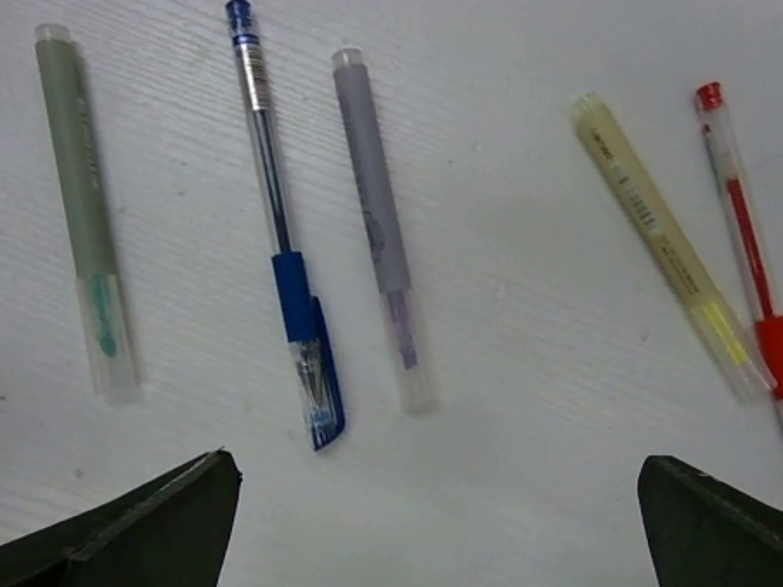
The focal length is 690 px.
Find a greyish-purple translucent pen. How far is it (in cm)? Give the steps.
Pixel: (381, 203)
Endpoints: (344, 49), (422, 413)
Span in pixels = sqrt((422 - 344)^2 + (413 - 49)^2) = 372 px
Real span: about 12.1 cm
Distance = focal length * real span / span in pixels = 690 * 12.1 / 372 = 22.4 cm
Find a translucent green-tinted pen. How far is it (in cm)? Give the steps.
Pixel: (84, 205)
Endpoints: (52, 25), (118, 402)
Span in pixels = sqrt((118 - 52)^2 + (402 - 25)^2) = 383 px
Real span: about 12.2 cm
Distance = focal length * real span / span in pixels = 690 * 12.2 / 383 = 22.0 cm
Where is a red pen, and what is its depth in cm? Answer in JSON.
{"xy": [757, 274], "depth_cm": 23.6}
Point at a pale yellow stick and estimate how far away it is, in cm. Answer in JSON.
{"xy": [666, 239], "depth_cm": 22.8}
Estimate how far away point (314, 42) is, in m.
0.23
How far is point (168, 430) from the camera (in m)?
0.23
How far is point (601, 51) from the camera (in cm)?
23.3
